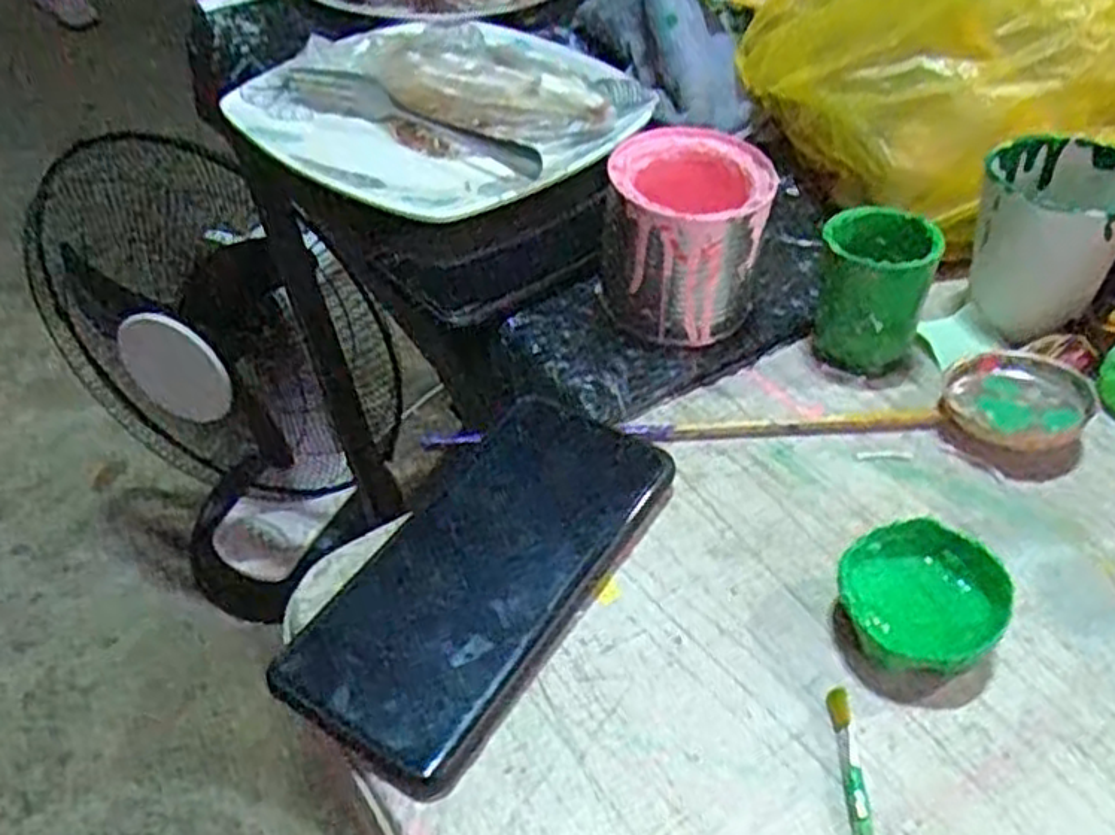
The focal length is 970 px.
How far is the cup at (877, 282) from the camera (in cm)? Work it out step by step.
Edges: (877, 206), (877, 376)
True size across the line of sight ≈ 7.7 cm
Size in the image = 376 − 206 = 170 px
Distance = focal length × true size / size in the image = 970 × 7.7 / 170 = 43.9 cm
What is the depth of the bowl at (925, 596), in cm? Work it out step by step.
Edges: (837, 597), (1014, 597)
True size across the line of sight ≈ 6.1 cm
Size in the image = 1014 − 837 = 177 px
Distance = focal length × true size / size in the image = 970 × 6.1 / 177 = 33.4 cm
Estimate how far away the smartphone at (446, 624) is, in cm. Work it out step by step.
Edges: (597, 421), (346, 747)
True size across the line of sight ≈ 15.3 cm
Size in the image = √((597 − 346)² + (747 − 421)²) = 411 px
Distance = focal length × true size / size in the image = 970 × 15.3 / 411 = 36.1 cm
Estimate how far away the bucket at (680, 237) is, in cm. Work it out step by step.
Edges: (692, 127), (692, 348)
True size across the line of sight ≈ 10.3 cm
Size in the image = 348 − 127 = 221 px
Distance = focal length × true size / size in the image = 970 × 10.3 / 221 = 45.2 cm
